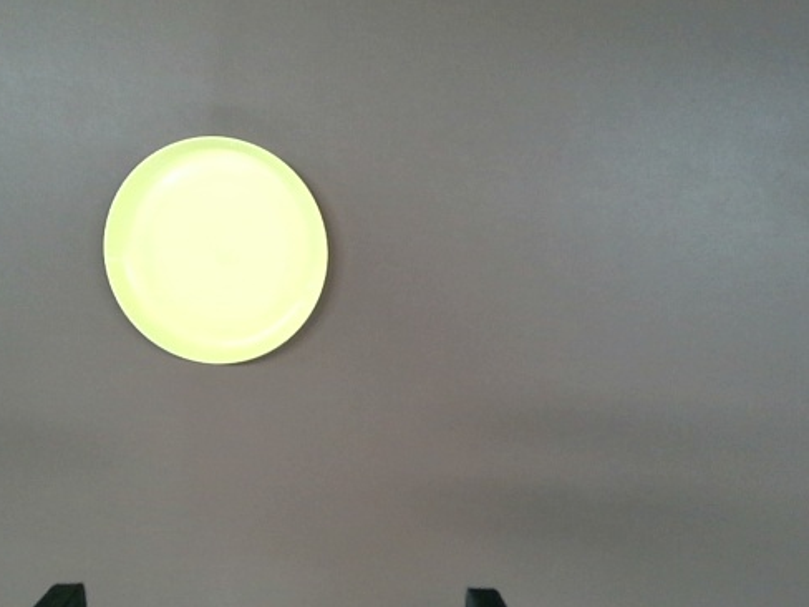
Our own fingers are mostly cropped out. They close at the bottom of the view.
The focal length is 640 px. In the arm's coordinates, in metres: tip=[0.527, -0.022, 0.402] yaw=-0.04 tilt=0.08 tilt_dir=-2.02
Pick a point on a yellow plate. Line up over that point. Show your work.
Yellow plate: at (216, 251)
Going straight down, the gripper lands at: (323, 351)
Error right in the picture: about -0.090 m
Error up in the picture: about 0.086 m
Picture right, in the arm's axes = (cos(yaw), sin(yaw)) = (cos(-0.04), sin(-0.04)) = (0.999, -0.040)
Picture up, in the arm's axes = (-sin(yaw), cos(yaw)) = (0.040, 0.999)
Move = error right * picture right + error up * picture up = -0.090 * (0.999, -0.040) + 0.086 * (0.040, 0.999) = (-0.086, 0.090) m
Goal = tip + move = (0.527, -0.022) + (-0.086, 0.090) = (0.441, 0.068) m
Length of the move = sqrt((-0.086)^2 + 0.090^2) = 0.124 m
Lined up to begin with (within 0.02 m)? 0.124 >= 0.02, so no
